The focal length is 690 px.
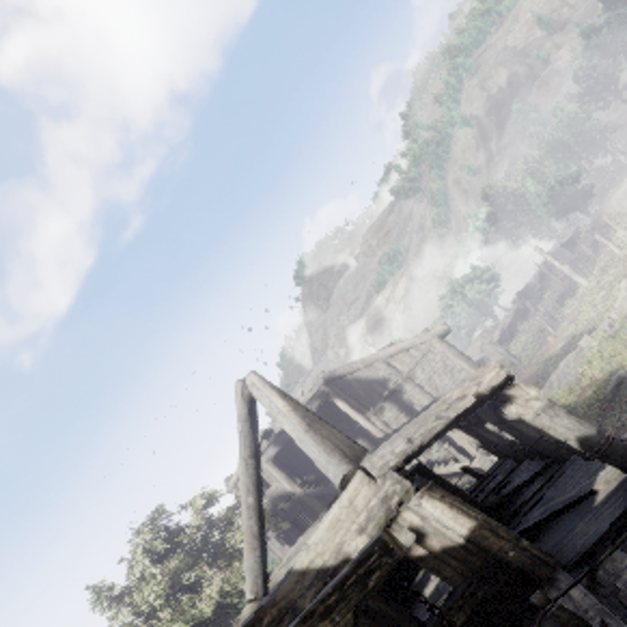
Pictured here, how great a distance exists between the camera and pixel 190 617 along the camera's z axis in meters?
25.0

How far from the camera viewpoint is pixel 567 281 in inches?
2885

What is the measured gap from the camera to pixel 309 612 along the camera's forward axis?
4025mm

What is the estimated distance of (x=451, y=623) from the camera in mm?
3955

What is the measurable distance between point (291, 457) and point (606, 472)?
24.4 meters

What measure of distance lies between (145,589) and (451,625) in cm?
2668

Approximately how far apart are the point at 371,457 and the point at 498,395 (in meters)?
2.04

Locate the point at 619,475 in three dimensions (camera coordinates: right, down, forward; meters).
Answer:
(4.72, 2.59, 10.95)

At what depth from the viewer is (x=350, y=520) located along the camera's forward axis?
32.9ft

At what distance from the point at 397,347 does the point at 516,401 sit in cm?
2416

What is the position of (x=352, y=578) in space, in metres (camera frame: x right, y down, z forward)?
(0.23, 1.61, 3.99)

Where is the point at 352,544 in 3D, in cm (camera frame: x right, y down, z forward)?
(57, 344, 985)

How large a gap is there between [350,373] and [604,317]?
14086mm

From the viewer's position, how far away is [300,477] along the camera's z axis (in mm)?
34300

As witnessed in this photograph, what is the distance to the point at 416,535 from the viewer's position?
9858 mm

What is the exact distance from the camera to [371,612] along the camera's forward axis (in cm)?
973

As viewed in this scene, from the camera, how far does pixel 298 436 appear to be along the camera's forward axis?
1173cm

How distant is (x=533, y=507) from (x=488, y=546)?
4.41 metres
